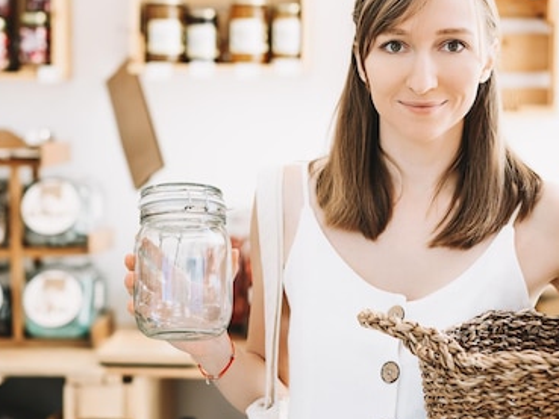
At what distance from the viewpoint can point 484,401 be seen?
3.44 feet

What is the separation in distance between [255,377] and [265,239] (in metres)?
0.18

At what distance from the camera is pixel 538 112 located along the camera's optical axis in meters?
2.81

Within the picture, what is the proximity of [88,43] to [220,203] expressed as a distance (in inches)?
71.5

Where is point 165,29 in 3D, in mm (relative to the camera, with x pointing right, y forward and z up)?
(-282, 2786, 448)

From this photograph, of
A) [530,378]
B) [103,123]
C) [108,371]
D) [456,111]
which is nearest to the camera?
[530,378]

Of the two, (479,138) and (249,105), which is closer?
(479,138)

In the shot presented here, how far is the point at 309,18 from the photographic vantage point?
2806 mm

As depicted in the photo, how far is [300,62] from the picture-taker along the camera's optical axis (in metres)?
2.76

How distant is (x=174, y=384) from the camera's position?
3.02 m

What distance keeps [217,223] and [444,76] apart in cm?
34

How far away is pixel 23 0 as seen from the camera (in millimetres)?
3054

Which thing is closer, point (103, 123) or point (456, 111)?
point (456, 111)

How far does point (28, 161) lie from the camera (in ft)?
9.19

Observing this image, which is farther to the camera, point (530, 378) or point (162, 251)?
point (162, 251)

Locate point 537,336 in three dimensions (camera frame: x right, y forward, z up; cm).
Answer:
(30, 129, -15)

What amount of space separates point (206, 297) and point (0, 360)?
1.43m

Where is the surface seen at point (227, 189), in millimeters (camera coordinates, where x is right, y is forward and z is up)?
(-141, 3051, 54)

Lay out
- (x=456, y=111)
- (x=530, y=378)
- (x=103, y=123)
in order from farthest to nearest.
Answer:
(x=103, y=123), (x=456, y=111), (x=530, y=378)

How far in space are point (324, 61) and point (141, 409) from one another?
1.05 m

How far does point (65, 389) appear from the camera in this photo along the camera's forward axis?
2593 mm

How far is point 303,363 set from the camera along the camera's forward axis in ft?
4.51

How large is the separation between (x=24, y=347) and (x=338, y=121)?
1618 mm
